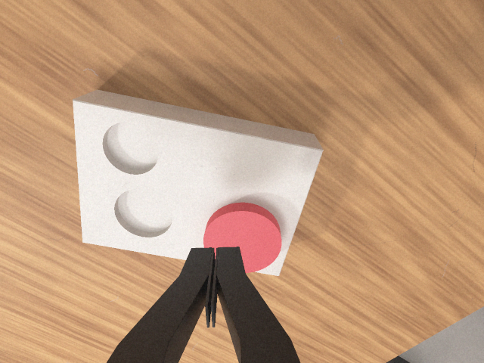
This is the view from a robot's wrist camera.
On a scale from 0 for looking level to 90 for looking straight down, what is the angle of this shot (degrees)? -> around 62 deg
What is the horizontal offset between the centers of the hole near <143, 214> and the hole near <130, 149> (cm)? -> around 4 cm
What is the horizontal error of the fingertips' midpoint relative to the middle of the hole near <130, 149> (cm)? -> around 6 cm
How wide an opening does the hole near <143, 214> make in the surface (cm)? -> around 3 cm
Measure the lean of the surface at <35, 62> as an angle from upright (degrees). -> around 90 deg
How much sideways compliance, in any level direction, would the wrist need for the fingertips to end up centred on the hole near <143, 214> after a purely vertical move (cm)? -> around 4 cm
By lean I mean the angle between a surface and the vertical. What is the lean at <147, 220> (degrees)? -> around 90 deg
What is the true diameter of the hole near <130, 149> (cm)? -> around 3 cm
